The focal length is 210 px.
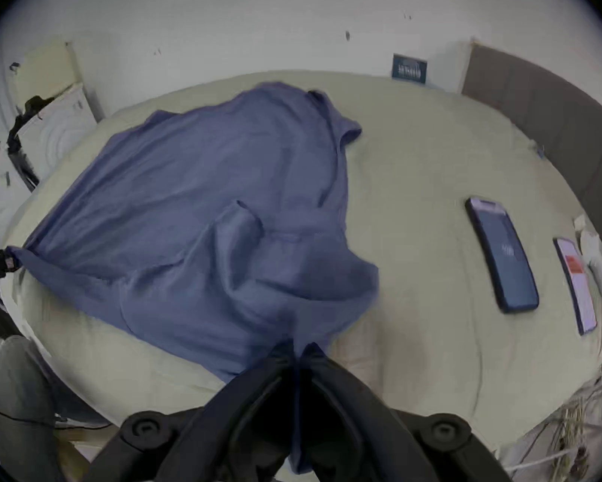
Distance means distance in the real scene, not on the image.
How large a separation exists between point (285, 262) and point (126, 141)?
1.720 ft

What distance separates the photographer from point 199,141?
30.6cm

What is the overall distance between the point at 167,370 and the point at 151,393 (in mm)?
28

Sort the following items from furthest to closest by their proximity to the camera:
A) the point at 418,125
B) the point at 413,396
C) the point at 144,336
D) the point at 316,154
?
the point at 418,125
the point at 316,154
the point at 144,336
the point at 413,396

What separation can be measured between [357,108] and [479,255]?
36.6 centimetres

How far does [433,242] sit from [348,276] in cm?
9.8

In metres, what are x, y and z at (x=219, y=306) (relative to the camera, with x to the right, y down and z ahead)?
(-0.061, 0.048, 0.145)

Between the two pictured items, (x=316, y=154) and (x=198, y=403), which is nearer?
(x=198, y=403)

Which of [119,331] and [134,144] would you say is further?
[134,144]

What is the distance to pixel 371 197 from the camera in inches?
8.46

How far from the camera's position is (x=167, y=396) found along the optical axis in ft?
0.37

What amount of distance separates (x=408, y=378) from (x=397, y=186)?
0.20 m

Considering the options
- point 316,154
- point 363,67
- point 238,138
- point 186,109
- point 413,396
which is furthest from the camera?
point 363,67

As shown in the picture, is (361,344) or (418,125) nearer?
(361,344)

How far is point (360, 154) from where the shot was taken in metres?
0.26

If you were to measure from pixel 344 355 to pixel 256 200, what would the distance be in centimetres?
16.5

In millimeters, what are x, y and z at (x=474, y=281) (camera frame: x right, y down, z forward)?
(163, 36, 154)

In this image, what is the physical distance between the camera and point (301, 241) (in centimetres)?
17.8

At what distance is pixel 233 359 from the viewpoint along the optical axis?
127mm

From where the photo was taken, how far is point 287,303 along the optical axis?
0.14 m

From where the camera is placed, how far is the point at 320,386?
0.215ft

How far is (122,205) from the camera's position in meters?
0.22

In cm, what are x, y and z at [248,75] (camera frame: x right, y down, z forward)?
(-23.6, -76.2, 77.1)
